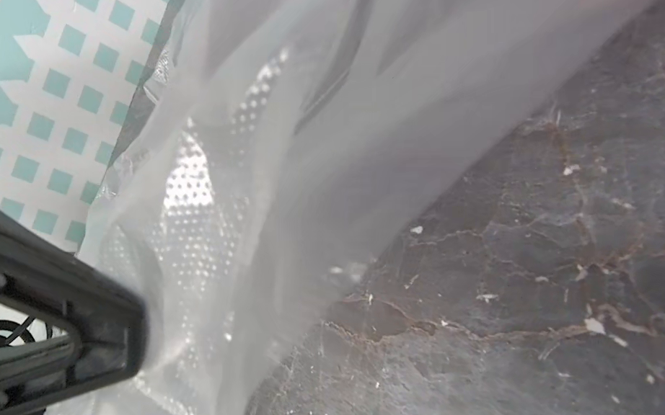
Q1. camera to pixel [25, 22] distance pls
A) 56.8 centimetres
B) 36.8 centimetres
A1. A

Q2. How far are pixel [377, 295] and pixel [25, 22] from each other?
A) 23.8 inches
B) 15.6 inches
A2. A

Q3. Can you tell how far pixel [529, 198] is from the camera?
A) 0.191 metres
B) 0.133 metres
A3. A

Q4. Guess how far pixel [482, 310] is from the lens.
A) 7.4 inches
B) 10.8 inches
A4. A

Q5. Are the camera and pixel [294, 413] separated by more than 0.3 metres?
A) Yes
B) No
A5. B

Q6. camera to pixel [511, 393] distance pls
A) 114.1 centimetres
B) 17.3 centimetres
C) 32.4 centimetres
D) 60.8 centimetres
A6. B

